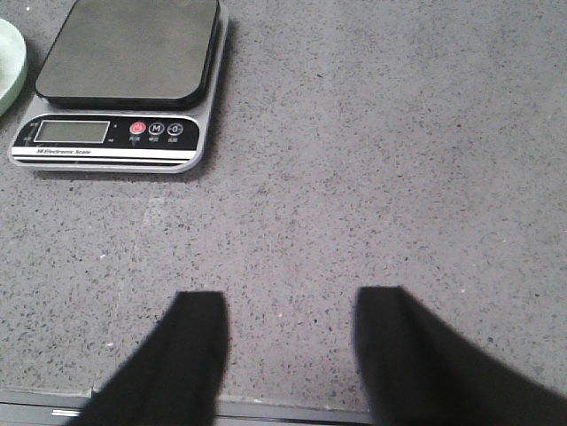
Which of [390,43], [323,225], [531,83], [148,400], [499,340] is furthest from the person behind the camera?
[390,43]

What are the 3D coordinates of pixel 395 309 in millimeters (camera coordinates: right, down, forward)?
(28, 26, 108)

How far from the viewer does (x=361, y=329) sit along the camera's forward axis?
108 mm

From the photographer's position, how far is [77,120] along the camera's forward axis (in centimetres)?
34.3

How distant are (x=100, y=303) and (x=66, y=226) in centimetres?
7.0

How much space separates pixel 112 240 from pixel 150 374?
24.2 centimetres

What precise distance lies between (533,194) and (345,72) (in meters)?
0.18

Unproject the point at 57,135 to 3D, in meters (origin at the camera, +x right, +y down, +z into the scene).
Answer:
(-0.171, -0.051, 0.336)

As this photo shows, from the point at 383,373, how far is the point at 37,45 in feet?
1.53

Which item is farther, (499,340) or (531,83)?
(531,83)

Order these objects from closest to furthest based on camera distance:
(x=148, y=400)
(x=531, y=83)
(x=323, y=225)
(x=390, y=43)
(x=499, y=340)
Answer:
(x=148, y=400) → (x=499, y=340) → (x=323, y=225) → (x=531, y=83) → (x=390, y=43)

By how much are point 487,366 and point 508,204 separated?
0.26 m

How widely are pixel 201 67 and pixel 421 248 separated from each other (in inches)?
8.59

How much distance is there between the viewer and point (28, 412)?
25.0 centimetres

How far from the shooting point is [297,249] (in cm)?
29.9

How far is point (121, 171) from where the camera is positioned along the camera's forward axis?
1.063ft

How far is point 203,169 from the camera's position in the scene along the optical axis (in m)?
0.34

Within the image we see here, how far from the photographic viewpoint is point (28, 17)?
0.46 meters

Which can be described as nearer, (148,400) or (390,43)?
(148,400)

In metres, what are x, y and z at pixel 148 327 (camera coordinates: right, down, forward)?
(-0.083, 0.078, 0.275)

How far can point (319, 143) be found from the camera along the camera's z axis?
1.151 ft

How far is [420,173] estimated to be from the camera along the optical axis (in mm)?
331

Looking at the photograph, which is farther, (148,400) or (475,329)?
(475,329)
